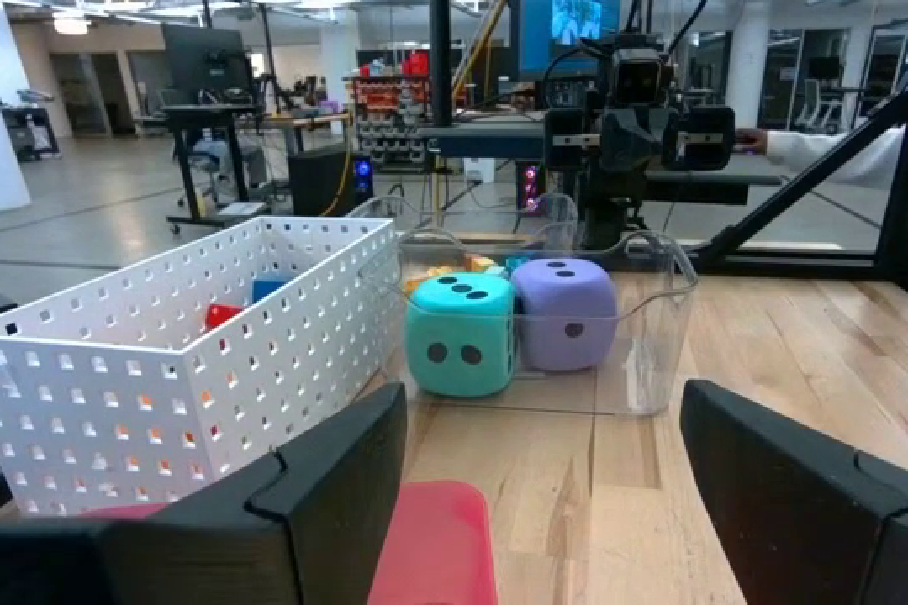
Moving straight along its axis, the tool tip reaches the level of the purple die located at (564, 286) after thirteen inches.
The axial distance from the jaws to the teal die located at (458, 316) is eleven inches.
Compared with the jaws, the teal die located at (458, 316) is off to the left.
